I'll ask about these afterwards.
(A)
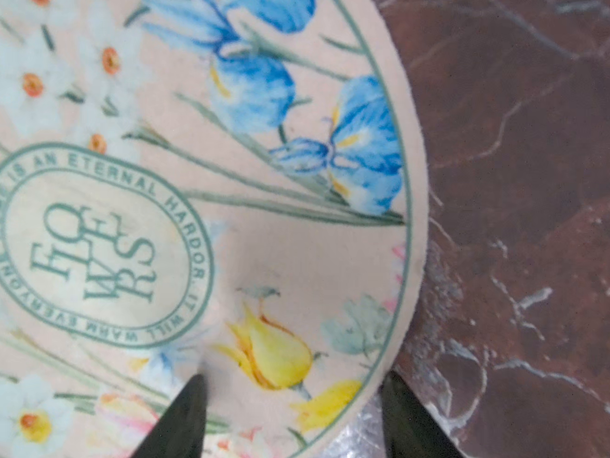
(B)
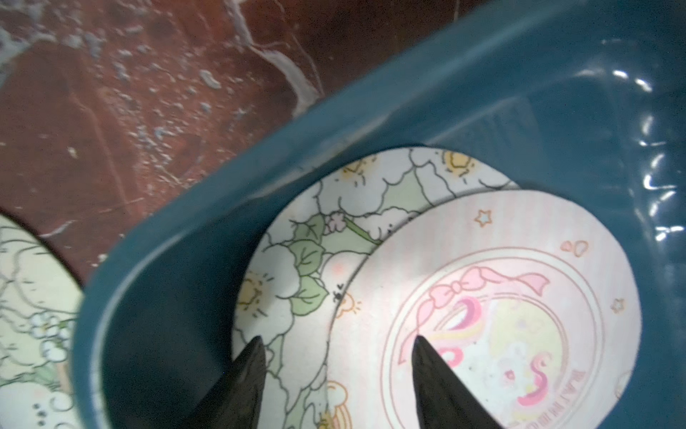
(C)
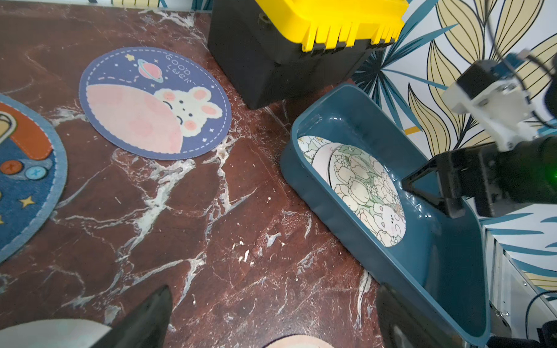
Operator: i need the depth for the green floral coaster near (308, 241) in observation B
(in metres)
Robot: Along the camera's viewing axis, the green floral coaster near (308, 241) in observation B is 0.116 meters out.
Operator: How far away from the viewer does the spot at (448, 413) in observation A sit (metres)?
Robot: The estimated depth of the spot at (448, 413) in observation A from the camera is 0.104 meters.
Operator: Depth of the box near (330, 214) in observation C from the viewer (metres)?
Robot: The estimated depth of the box near (330, 214) in observation C from the camera is 0.273 meters.
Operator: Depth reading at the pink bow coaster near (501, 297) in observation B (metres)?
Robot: The depth of the pink bow coaster near (501, 297) in observation B is 0.124 meters.
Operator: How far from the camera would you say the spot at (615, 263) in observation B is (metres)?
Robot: Measured from the camera, the spot at (615, 263) in observation B is 0.123 meters away.
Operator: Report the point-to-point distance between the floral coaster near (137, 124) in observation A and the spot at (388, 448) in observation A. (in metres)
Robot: The straight-line distance between the floral coaster near (137, 124) in observation A and the spot at (388, 448) in observation A is 0.105 meters.
